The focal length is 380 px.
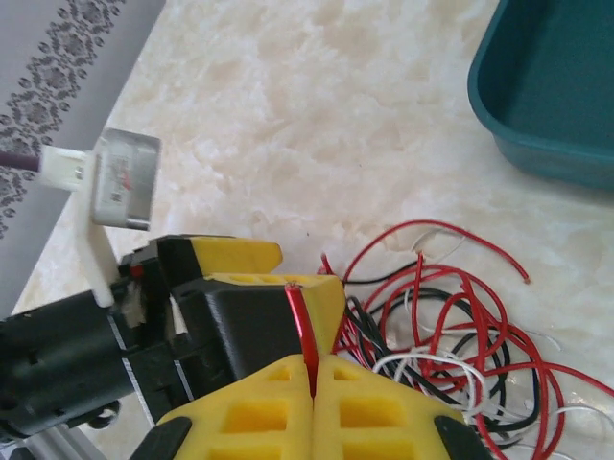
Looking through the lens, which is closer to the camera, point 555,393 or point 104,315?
point 104,315

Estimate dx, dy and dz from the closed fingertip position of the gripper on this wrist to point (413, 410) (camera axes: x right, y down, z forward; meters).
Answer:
(0.018, -0.004, -0.028)

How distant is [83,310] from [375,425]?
0.497ft

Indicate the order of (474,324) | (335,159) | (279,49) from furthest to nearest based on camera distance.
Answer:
(279,49) > (335,159) > (474,324)

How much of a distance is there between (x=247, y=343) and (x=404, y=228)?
179 millimetres

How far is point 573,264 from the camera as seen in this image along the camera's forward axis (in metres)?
0.22

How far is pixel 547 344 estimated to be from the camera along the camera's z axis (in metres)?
0.22

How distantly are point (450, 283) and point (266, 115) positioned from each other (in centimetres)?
25.8

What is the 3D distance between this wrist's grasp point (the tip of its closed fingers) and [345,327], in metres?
0.18

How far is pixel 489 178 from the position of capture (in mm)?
265

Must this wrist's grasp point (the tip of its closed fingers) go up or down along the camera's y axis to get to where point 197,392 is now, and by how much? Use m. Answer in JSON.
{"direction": "down", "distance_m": 0.025}

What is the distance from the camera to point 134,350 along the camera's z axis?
0.494 ft

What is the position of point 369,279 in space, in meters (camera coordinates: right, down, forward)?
(0.047, 0.034, 0.284)

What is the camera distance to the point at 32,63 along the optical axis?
0.53 m

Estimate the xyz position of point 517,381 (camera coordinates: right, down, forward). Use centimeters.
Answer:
(12.3, 8.7, 21.9)

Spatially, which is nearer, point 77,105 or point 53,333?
point 53,333

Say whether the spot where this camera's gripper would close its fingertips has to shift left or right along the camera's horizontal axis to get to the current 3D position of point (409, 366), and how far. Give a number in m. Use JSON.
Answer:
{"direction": "right", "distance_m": 0.064}

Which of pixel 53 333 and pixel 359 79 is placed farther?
pixel 359 79

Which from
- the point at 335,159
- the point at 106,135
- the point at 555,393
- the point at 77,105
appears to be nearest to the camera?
the point at 106,135

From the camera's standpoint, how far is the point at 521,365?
0.21 meters

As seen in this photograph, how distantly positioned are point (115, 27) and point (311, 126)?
46.4 centimetres

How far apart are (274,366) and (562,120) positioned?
264mm

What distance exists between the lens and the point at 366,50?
14.18 inches

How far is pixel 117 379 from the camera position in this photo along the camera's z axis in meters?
0.17

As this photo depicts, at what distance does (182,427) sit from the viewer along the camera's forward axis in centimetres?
6.1

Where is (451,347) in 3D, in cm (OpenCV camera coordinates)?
(9.3, 7.3, 24.2)

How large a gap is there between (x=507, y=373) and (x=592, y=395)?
40 mm
